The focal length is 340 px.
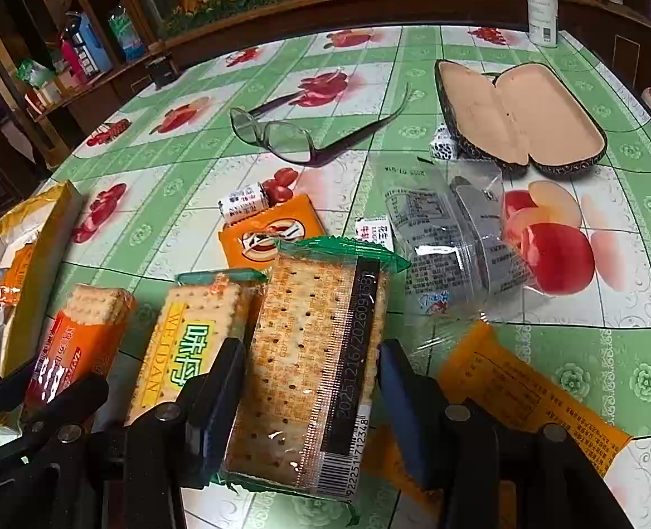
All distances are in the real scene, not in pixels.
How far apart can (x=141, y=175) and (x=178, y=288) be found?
229mm

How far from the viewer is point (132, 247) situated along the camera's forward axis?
253 mm

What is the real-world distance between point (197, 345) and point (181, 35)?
4.929 feet

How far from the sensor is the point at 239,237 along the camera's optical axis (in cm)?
21.8

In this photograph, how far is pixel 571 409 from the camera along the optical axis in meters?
0.106

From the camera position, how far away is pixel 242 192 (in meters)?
0.232

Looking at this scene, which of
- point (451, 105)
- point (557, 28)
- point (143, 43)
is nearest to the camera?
point (451, 105)

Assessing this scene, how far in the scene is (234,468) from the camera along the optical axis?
9.7 cm

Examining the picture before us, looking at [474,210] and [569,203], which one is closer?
[474,210]

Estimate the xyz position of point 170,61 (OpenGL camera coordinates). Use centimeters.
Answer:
(-30.1, 39.9, -53.6)

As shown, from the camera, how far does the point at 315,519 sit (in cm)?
11.6

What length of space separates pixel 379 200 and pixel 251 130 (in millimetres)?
171

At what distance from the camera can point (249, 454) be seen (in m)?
0.099

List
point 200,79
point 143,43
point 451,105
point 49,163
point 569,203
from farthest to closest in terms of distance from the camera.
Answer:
1. point 49,163
2. point 143,43
3. point 200,79
4. point 451,105
5. point 569,203

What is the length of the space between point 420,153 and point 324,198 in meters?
0.082

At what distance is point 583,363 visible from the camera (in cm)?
12.5

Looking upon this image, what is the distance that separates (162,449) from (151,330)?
0.156 metres

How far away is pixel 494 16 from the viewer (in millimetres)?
804

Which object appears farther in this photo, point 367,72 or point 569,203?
point 367,72

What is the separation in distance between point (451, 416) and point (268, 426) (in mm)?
60

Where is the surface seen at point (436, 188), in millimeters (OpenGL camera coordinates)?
(55, 37, -160)

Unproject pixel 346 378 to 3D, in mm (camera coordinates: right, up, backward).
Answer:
(7, -38, -111)

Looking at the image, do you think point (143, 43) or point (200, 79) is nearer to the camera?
point (200, 79)
